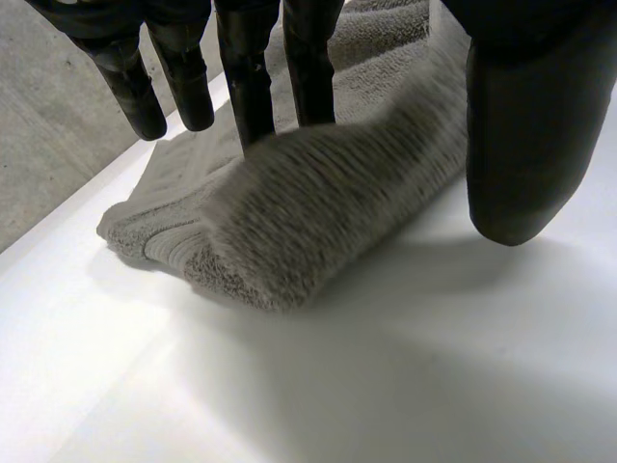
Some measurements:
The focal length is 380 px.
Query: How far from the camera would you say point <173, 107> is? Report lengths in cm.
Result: About 71.4 cm.
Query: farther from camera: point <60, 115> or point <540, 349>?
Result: Point <60, 115>.
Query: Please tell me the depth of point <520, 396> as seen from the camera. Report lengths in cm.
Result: About 15.2 cm.
